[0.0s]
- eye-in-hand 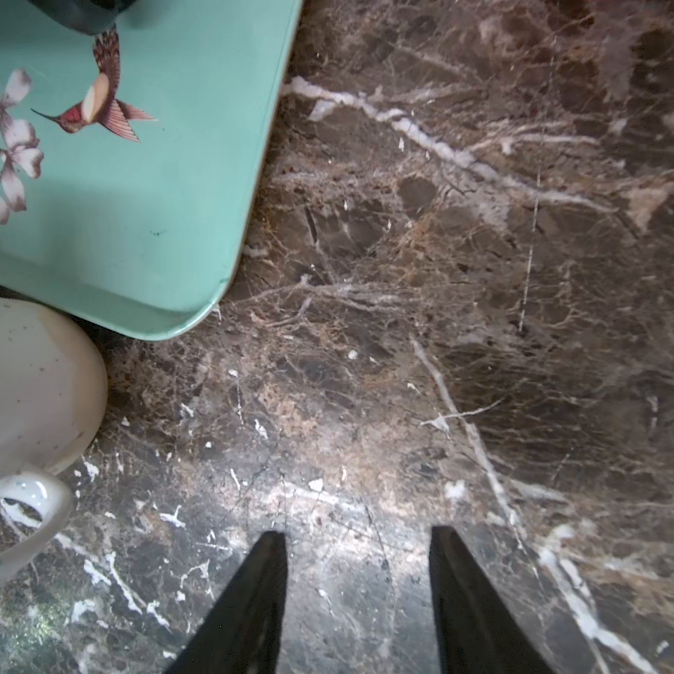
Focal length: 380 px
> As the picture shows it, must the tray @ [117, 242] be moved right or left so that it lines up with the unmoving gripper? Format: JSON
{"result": "right"}
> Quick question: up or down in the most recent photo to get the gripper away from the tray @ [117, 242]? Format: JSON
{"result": "down"}
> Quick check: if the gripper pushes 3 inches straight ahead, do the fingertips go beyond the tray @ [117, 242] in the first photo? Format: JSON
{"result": false}
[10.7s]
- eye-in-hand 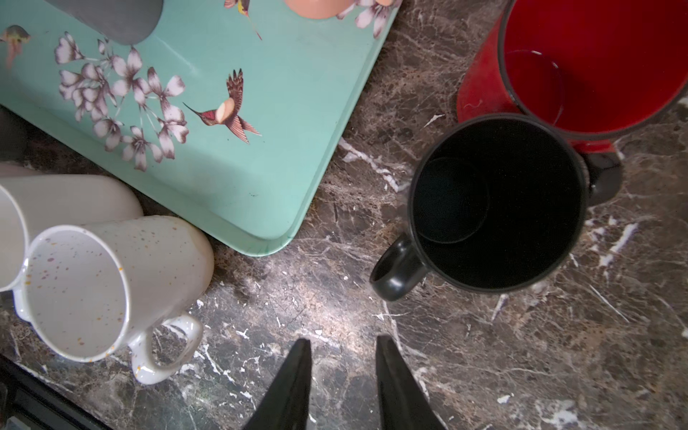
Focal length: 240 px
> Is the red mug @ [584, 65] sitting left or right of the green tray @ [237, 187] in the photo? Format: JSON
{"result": "right"}
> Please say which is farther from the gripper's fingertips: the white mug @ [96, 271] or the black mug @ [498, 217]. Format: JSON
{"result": "white mug"}
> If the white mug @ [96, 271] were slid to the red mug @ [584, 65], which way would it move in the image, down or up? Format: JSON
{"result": "up"}
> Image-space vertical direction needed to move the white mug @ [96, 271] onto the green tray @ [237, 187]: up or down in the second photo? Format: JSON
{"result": "up"}
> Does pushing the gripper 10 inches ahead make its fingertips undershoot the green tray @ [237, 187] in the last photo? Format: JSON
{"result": false}
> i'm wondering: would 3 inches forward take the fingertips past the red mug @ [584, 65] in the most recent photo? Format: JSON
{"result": false}
